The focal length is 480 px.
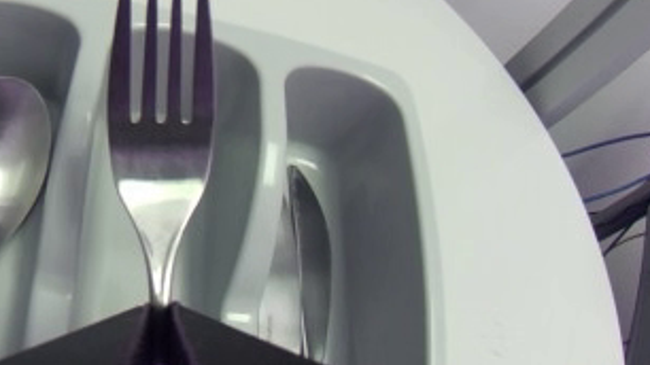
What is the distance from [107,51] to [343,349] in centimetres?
14.8

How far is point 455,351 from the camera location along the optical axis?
0.240 metres

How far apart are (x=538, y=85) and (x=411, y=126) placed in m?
0.275

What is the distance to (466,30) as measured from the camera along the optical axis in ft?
1.291

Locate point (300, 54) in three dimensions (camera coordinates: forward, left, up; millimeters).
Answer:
(186, 8, 50)

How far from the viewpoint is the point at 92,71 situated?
13.9cm

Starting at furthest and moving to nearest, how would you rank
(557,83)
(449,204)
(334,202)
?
(557,83) > (449,204) > (334,202)

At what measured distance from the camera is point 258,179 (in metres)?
0.159

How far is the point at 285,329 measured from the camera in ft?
0.624

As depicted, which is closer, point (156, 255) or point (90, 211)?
point (156, 255)

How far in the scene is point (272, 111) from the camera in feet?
0.547

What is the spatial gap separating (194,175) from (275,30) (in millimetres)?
192

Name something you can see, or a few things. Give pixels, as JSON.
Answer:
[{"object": "metal fork", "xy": [158, 109]}]

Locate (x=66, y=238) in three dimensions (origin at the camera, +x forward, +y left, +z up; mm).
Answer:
(132, 78, -18)

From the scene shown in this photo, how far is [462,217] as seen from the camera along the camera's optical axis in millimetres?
282

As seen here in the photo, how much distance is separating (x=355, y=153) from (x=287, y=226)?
45mm

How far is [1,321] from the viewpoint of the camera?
0.448 ft

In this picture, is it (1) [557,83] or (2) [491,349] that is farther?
(1) [557,83]
